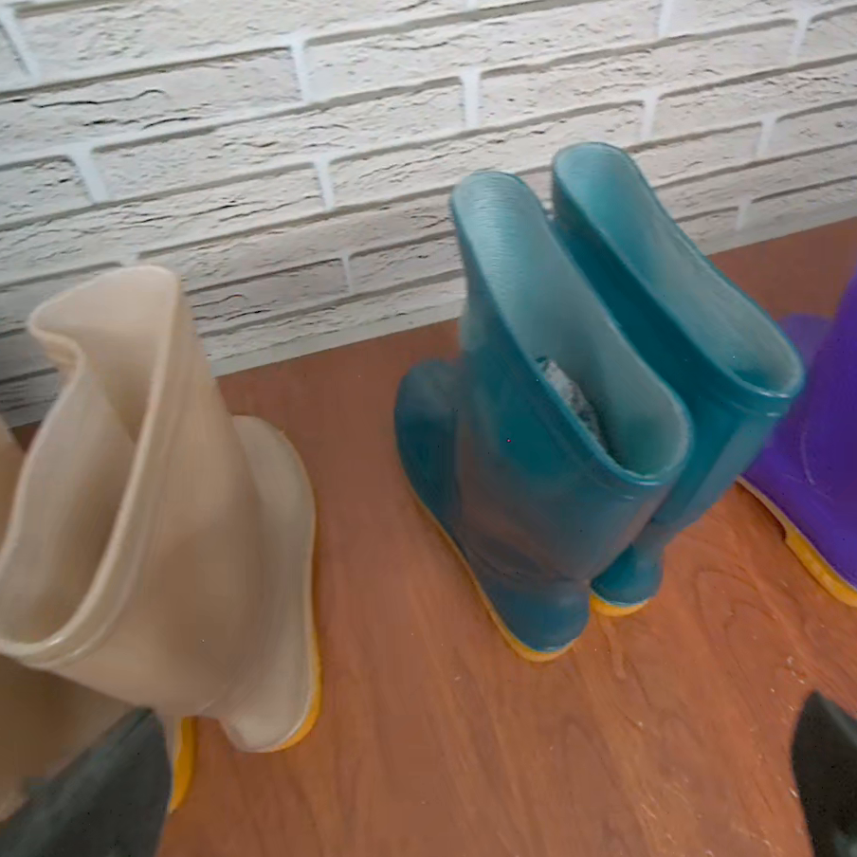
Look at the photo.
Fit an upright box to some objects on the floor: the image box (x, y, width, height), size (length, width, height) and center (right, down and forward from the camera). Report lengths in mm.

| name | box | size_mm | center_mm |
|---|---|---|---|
| teal rubber boot | [394, 172, 295, 489] | [238, 70, 274] | [34, 3, 383] |

